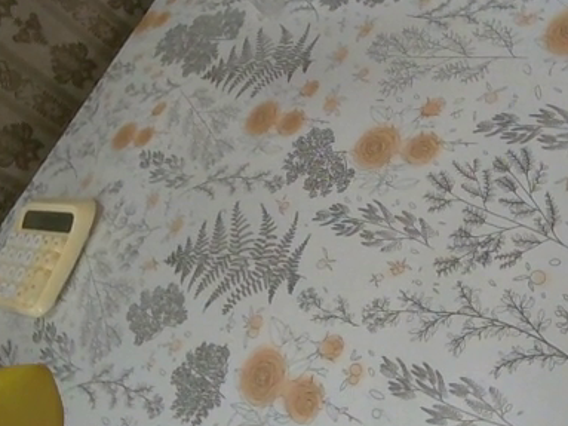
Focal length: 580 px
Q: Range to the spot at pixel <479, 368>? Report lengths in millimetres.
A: 336mm
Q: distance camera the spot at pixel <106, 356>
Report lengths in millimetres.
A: 534mm
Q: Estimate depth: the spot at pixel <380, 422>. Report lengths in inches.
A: 14.1in
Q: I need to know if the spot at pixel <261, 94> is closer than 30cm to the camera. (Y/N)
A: N
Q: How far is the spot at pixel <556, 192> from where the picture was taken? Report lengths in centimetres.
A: 35.4cm
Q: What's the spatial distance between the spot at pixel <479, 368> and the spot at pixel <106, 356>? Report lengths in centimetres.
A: 33.6cm
